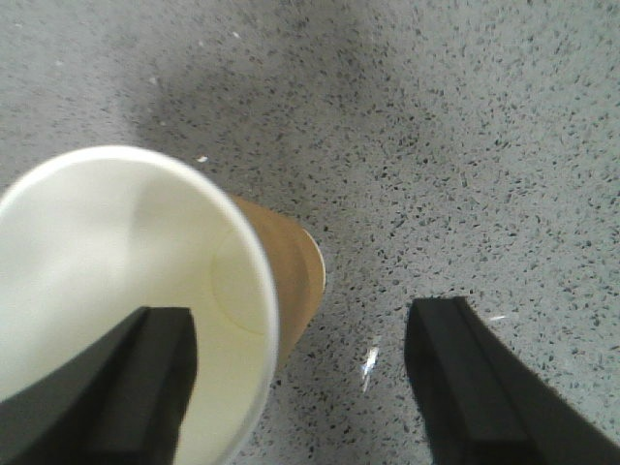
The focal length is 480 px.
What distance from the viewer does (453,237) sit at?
8.74 inches

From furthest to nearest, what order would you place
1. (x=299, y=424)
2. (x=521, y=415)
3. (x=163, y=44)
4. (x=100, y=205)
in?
(x=163, y=44)
(x=299, y=424)
(x=100, y=205)
(x=521, y=415)

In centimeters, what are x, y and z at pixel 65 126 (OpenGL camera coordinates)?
(-13.4, 5.1, -28.0)

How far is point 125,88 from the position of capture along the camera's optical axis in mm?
272

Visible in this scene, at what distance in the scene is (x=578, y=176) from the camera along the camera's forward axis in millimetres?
211

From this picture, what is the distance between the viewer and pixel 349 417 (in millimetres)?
229

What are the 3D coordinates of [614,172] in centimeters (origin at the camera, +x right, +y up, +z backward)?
(13.7, 1.8, -20.7)

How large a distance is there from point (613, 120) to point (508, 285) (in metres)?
0.085

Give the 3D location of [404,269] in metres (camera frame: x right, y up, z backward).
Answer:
(0.051, -0.027, -0.227)

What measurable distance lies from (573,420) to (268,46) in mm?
222

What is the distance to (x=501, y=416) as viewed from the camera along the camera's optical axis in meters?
0.076

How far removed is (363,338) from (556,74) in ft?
0.490

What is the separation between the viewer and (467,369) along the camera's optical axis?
0.287 feet

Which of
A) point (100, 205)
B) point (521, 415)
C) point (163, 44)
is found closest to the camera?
point (521, 415)

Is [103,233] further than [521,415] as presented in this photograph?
Yes

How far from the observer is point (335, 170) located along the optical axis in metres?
0.238

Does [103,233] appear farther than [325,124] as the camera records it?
No

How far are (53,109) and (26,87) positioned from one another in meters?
0.025

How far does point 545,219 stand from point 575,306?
39mm

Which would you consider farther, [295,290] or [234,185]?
[234,185]

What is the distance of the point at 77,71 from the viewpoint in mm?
281

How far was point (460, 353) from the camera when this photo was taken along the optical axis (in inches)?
3.60

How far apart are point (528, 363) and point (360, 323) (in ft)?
0.244
